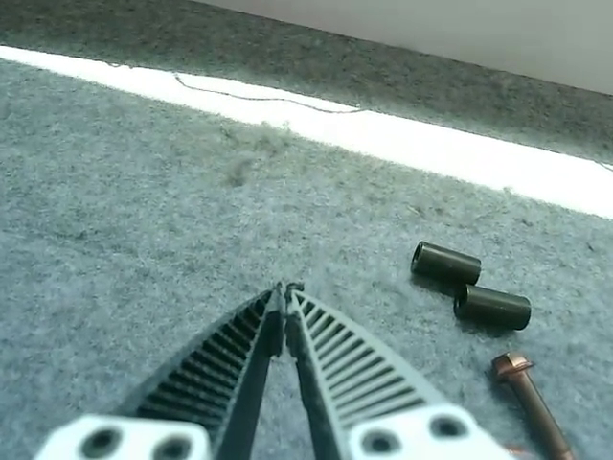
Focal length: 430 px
To fix the centring error on the bolt at (510, 366), should the camera be rotated left or right?
right
Sorting detections by x descending, would the bolt at (510, 366) come after or before an object sitting exactly at the image centre?
before
If the dark cylinder at (484, 306) is the target, which direction of camera turn would worsen the aim, left or right?
left
